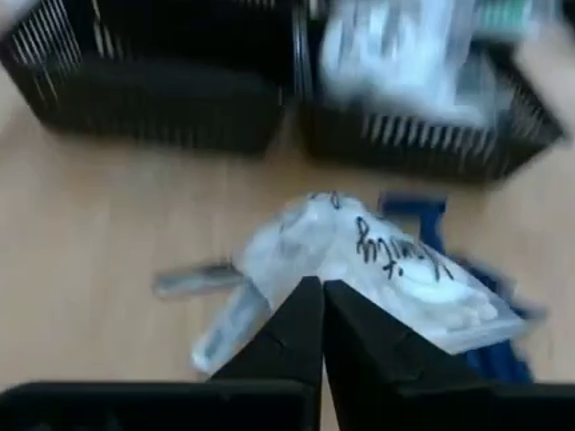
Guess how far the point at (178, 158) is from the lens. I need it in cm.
25.2 cm
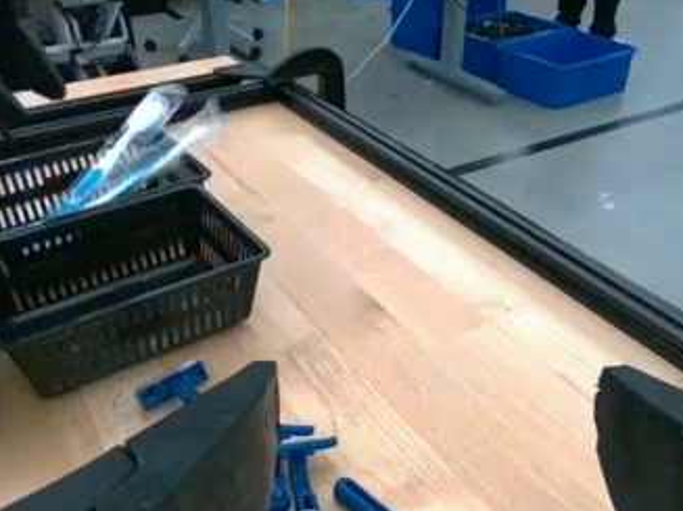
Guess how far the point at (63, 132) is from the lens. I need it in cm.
64.6 cm
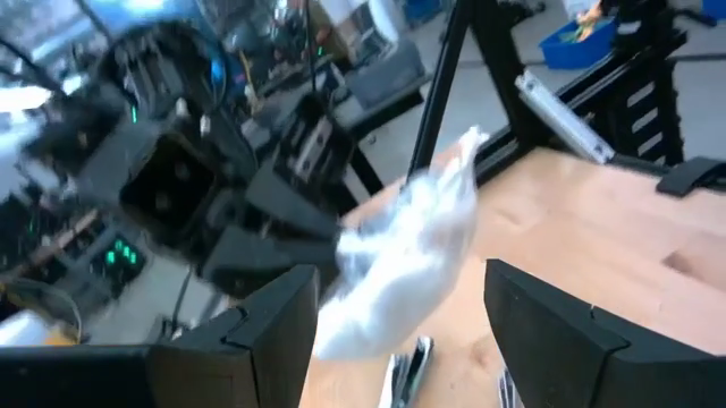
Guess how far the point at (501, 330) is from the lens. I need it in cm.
9.3 cm
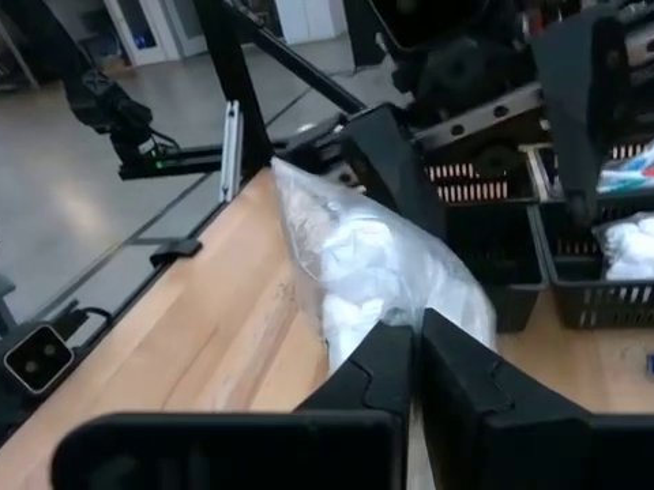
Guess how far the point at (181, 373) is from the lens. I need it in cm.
36.3 cm
